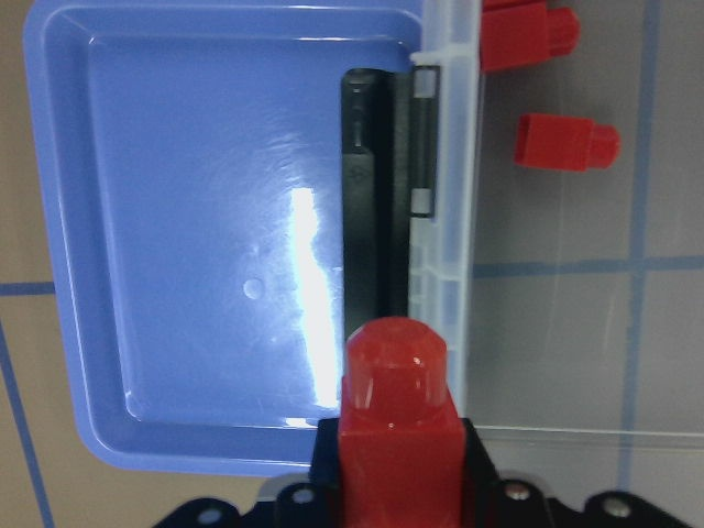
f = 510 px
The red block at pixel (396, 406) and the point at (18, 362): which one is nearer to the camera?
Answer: The red block at pixel (396, 406).
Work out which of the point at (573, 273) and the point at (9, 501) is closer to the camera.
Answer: The point at (573, 273).
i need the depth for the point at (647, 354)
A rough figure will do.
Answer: Approx. 37 cm.
